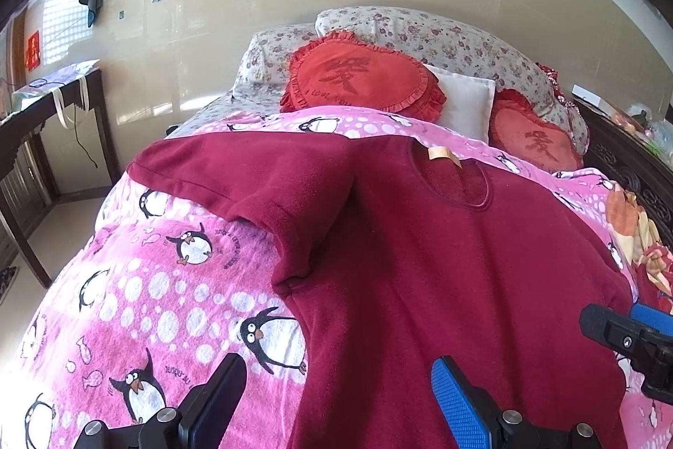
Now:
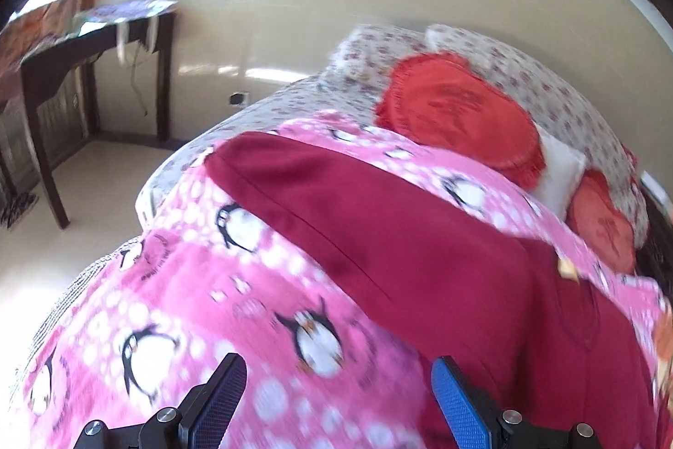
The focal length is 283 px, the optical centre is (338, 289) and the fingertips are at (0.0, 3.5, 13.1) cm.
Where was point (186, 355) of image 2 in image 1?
[112, 274]
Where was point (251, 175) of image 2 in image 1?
[155, 167]
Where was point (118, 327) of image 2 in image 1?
[78, 282]
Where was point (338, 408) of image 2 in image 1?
[206, 283]
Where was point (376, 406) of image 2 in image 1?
[237, 278]
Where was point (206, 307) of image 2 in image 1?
[127, 247]
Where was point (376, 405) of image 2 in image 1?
[237, 278]
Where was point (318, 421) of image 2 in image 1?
[191, 295]
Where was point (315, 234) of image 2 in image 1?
[196, 187]
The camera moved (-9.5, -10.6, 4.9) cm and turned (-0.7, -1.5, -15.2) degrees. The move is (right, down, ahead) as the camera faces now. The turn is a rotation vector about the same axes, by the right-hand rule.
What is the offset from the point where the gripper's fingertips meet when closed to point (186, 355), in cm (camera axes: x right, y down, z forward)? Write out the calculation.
In image 1: (112, 274)
Lens distortion: too large to triangulate
Estimated depth ≈ 14.8 cm
Right of the camera ≈ -9.1 cm
Down from the camera ≈ 3.9 cm
From the fingertips = (right, down, depth) − fingertips = (-9.1, 3.9, 14.8) − (0.0, 3.5, 13.1) = (-9.1, 0.4, 1.7) cm
Between the fingers? no
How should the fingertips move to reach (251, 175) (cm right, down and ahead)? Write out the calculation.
In image 1: (155, 167)
Lens distortion: too large to triangulate
Estimated depth ≈ 22.7 cm
Right of the camera ≈ -7.7 cm
Down from the camera ≈ -10.0 cm
From the fingertips = (right, down, depth) − fingertips = (-7.7, -10.0, 22.7) − (0.0, 3.5, 13.1) = (-7.7, -13.5, 9.6) cm
Between the fingers? no
